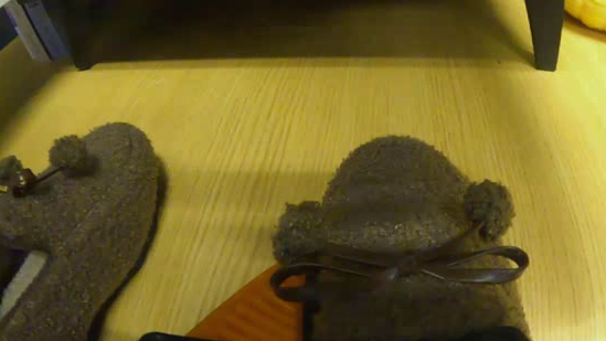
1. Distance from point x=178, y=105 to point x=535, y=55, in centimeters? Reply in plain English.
The distance of point x=535, y=55 from point x=178, y=105 is about 31.7 centimeters.
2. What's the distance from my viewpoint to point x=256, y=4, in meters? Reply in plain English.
The z-distance from the camera to point x=256, y=4 is 0.365 meters.
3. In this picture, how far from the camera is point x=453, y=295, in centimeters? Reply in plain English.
Point x=453, y=295 sits 9.7 centimeters from the camera.
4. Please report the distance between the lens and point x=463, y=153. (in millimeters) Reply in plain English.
The z-distance from the camera to point x=463, y=153 is 214 millimeters.
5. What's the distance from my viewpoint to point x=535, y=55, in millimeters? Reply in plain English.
The camera is separated from point x=535, y=55 by 241 millimeters.
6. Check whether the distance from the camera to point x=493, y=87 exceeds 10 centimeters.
yes
